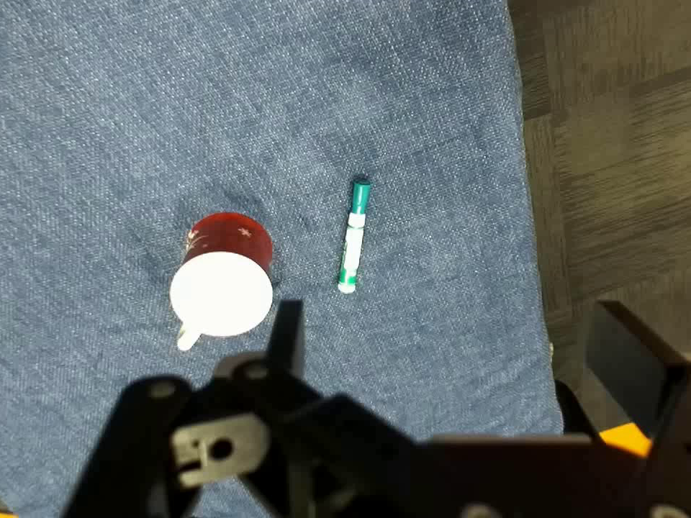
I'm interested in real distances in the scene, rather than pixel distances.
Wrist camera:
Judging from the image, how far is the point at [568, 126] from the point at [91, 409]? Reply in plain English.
Approximately 1231 mm.
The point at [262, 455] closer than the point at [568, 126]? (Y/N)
Y
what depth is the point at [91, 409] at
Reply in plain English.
It's roughly 668 mm from the lens.
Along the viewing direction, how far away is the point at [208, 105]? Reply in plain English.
Roughly 499 mm.
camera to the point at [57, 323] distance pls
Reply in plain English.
The depth is 599 mm.
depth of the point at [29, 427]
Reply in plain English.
Roughly 674 mm from the viewpoint.
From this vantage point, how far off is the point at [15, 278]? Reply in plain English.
Around 568 mm.
